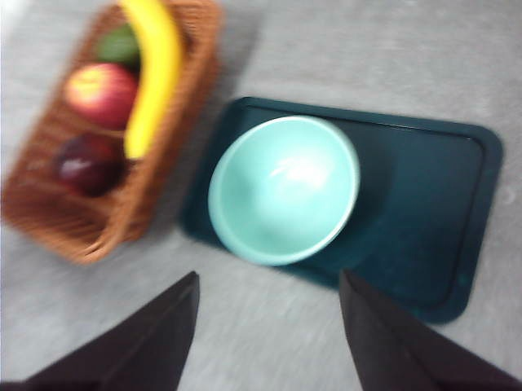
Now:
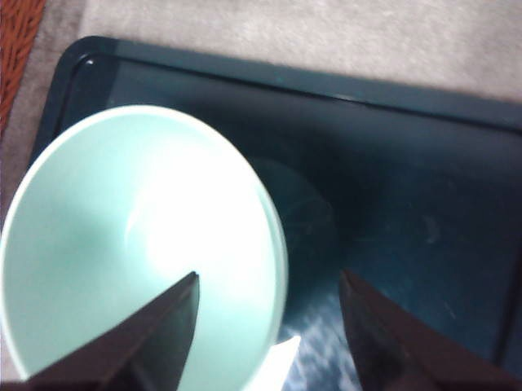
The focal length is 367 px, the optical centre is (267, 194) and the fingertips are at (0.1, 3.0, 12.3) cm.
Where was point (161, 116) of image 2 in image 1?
[298, 120]
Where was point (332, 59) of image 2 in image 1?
[375, 107]
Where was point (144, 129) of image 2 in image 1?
[287, 129]
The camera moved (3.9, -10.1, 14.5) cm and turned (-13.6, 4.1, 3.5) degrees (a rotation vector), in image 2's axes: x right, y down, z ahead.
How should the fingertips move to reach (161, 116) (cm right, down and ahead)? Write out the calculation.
Same point in image 1: (298, 120)
Lens distortion: small
Corrected for the turn = (298, 120) rotated by (13.6, -4.1, -3.5) degrees = (265, 22)
Shift in x = 265 - 161 = 104 px
Pixels from centre = 265 - 267 = -2 px
Depth = (focal length * move right - pixels from centre * move ahead) / shift = (367 * 3.9 - (-2) * 14.5) / 104 = (1431.3 - (-29)) / 104 = 1460.3 / 104 = 14.0 cm
Right of the camera = (x - centre x) * depth / focal length = (161 - 267) * 14.0 / 367 = -4.0 cm
Down from the camera = (y - centre y) * depth / focal length = (116 - 194) * 14.0 / 367 = -3.0 cm
Offset = (right, down, depth) - fingertips = (-4.0, -3.0, 14.0) - (0.1, 3.0, 12.3) = (-4.1, -6.0, 1.7) cm
Between the fingers? no
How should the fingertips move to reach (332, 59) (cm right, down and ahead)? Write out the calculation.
Same point in image 1: (375, 107)
Lens distortion: small
Corrected for the turn = (375, 107) rotated by (13.6, -4.1, -3.5) degrees = (347, 4)
Shift in y = 4 - 59 = -55 px
Pixels from centre = 4 - 194 = -190 px
Depth = (focal length * move down - pixels from centre * move ahead) / shift = (367 * (-10.1) - (-190) * 14.5) / (-55) = (-3706.7 - (-2755)) / (-55) = -951.7 / (-55) = 17.3 cm
Right of the camera = (x - centre x) * depth / focal length = (332 - 267) * 17.3 / 367 = 3.1 cm
Down from the camera = (y - centre y) * depth / focal length = (59 - 194) * 17.3 / 367 = -6.4 cm
Offset = (right, down, depth) - fingertips = (3.1, -6.4, 17.3) - (0.1, 3.0, 12.3) = (3.0, -9.4, 5.0) cm
Between the fingers? no
